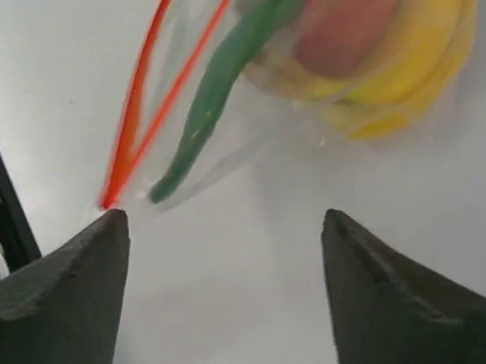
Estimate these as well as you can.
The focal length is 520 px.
To reach the orange zip strip at (x=127, y=159), the bag at (x=269, y=52) would have to move horizontally in the image, toward the left.
Sliding the orange zip strip at (x=127, y=159) over to the bag at (x=269, y=52) would move it in the image in this vertical direction: up.
